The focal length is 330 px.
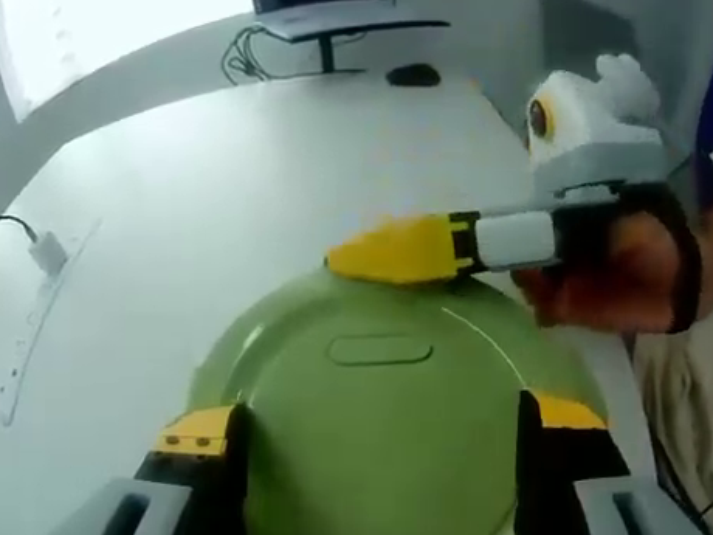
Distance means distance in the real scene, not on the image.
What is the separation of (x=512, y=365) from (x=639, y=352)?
338mm

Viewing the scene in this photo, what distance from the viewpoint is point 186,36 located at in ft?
2.810

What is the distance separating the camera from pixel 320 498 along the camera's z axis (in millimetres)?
98

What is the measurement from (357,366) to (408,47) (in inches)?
41.19

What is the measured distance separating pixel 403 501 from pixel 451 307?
84 millimetres

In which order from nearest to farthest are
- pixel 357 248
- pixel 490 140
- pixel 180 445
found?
pixel 180 445, pixel 357 248, pixel 490 140

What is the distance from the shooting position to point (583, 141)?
0.361 feet

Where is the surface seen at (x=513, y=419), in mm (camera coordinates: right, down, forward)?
(61, 59, 108)

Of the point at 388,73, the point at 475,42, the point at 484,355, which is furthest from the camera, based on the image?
the point at 475,42

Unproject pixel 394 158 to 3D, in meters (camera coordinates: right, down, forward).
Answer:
(0.041, -0.122, 0.352)

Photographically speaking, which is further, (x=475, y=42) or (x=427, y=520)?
(x=475, y=42)

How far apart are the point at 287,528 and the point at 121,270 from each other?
0.299 metres

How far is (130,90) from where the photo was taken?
0.986m

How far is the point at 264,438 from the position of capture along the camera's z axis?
11.3cm

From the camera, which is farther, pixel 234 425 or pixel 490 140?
pixel 490 140

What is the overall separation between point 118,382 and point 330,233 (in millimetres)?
220

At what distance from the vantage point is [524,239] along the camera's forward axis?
0.399ft

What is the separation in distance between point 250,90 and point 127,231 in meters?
0.436

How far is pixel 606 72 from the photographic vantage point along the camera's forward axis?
0.100 meters

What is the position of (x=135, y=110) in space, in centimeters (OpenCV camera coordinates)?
(-96.5, -67.8, 106.3)

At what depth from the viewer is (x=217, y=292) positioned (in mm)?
247

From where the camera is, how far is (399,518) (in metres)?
0.092

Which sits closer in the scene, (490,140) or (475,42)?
(490,140)
